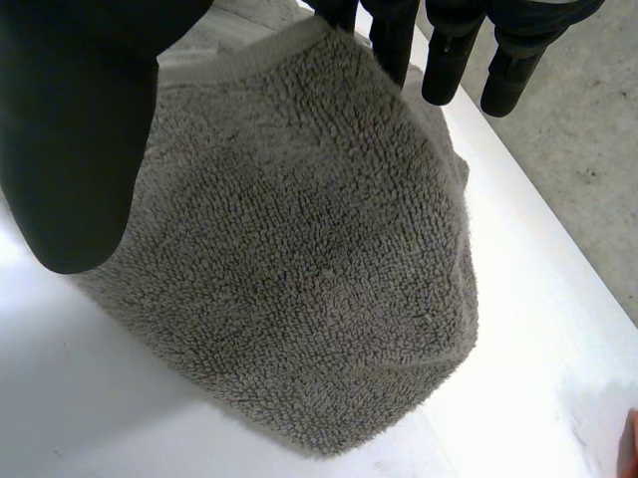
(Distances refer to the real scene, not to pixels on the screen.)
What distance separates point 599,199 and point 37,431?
720 millimetres

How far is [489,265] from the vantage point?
0.38 metres

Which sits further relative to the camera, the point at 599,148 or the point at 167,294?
the point at 599,148

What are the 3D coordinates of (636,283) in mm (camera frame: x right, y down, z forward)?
(482, 72, 584)

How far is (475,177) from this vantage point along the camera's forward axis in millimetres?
482

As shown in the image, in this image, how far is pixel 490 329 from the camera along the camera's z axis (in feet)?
1.05

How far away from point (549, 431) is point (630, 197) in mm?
452

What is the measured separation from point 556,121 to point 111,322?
0.70m

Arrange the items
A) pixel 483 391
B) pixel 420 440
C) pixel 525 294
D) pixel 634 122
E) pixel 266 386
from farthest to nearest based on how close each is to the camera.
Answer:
pixel 634 122
pixel 525 294
pixel 483 391
pixel 420 440
pixel 266 386

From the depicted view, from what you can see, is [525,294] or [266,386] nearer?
[266,386]

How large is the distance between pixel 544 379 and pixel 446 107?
15.46 inches

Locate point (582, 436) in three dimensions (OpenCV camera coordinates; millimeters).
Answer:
(219, 165, 319)

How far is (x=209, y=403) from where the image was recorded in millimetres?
163

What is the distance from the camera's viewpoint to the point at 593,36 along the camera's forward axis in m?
0.58

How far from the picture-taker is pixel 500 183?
541 mm

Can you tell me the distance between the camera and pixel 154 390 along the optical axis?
0.502ft

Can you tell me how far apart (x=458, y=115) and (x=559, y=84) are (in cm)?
18.1

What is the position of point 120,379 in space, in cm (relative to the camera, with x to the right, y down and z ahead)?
(-7.4, 5.5, 14.8)

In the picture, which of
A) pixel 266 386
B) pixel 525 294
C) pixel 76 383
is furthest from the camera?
pixel 525 294

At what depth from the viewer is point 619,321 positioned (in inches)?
21.75

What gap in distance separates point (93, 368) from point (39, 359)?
0.02 metres

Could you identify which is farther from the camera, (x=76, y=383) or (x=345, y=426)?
(x=345, y=426)

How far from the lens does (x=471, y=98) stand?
707mm
